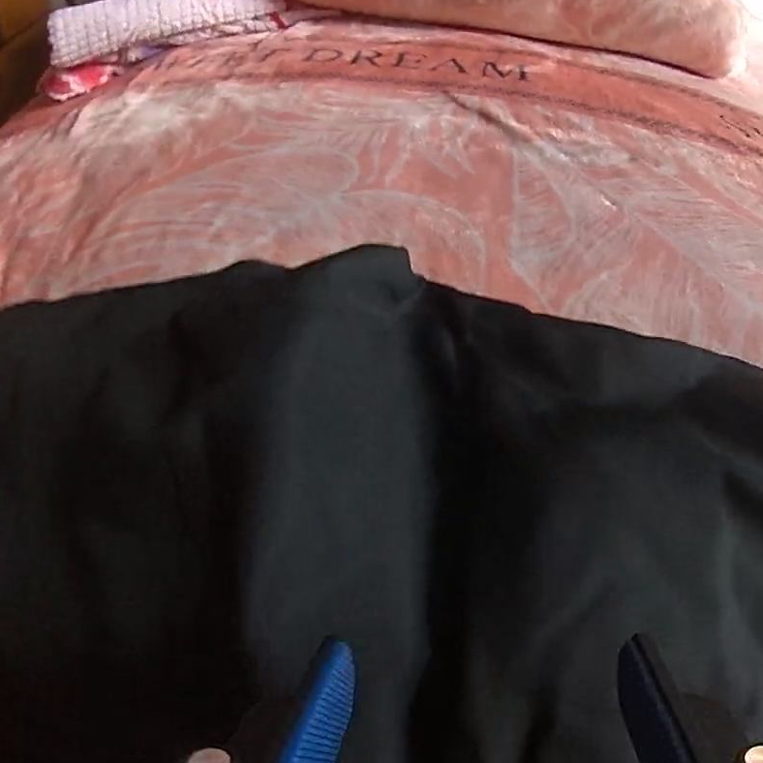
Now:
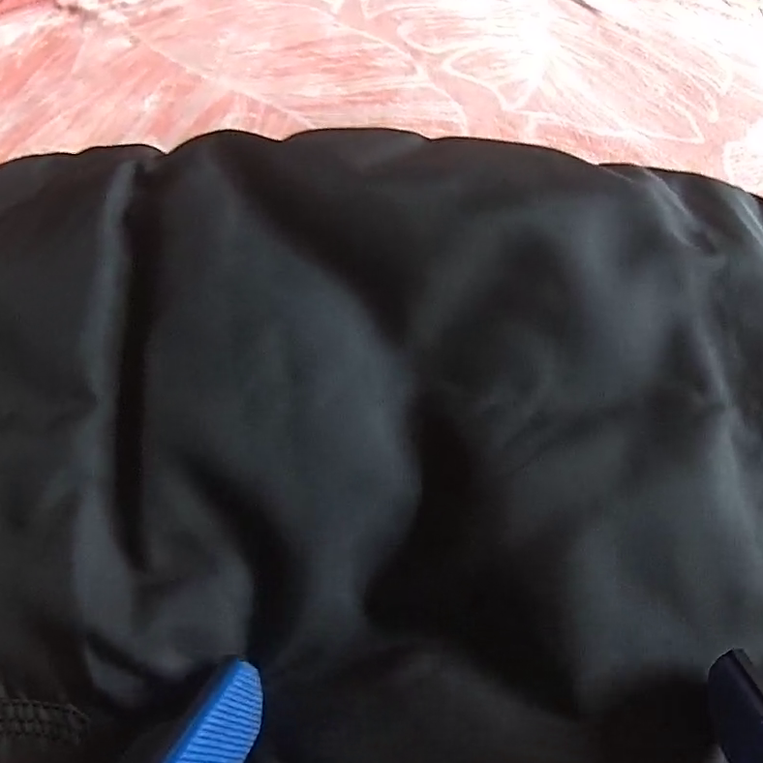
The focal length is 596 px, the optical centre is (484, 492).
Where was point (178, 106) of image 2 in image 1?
[721, 313]
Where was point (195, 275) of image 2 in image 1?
out of view
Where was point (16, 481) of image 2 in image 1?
out of view
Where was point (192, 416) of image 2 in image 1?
out of view
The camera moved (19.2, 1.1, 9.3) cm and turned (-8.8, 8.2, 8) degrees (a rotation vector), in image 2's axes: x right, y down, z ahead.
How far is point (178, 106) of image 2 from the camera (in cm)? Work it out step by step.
In image 1: (721, 313)
Lens distortion: too large to triangulate
Depth by eye ~ 18.3 cm
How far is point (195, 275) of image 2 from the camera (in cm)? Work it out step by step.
In image 1: out of view, so can't triangulate
Depth by eye ~ 11.5 cm
